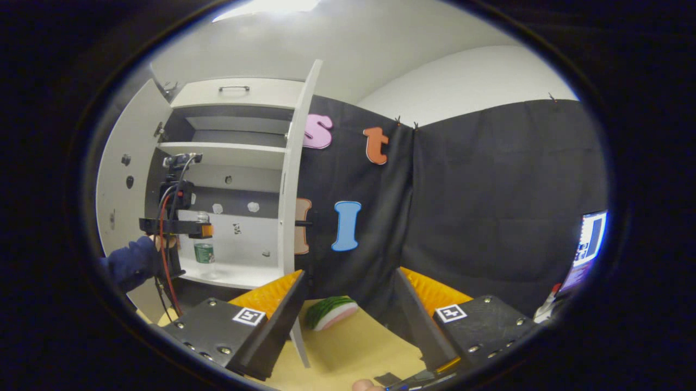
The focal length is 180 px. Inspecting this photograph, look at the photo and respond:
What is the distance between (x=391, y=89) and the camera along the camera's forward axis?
156.8 cm

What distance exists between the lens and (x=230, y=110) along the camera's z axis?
0.400 meters

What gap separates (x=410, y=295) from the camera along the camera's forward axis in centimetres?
9.8

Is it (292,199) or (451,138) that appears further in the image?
(451,138)

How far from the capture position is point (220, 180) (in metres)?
0.571

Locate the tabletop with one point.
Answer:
(353, 353)

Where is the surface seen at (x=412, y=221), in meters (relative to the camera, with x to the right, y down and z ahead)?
(0.408, 0.160, 1.030)

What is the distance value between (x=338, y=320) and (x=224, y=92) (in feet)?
3.997

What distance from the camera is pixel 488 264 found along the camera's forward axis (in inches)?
23.20

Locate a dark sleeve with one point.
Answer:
(131,264)

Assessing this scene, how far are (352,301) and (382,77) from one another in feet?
7.824

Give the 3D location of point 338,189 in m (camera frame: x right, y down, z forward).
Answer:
(-0.050, -0.061, 0.898)

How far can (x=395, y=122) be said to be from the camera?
42.78 inches

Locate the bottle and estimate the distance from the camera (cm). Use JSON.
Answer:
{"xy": [204, 250], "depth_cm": 33.3}

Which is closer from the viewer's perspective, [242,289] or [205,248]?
[205,248]

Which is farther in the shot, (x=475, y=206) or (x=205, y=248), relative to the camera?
(x=475, y=206)

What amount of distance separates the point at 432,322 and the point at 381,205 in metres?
0.959

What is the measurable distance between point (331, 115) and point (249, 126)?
0.497 m

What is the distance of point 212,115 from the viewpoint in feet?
1.317

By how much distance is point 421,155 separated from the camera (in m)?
1.052
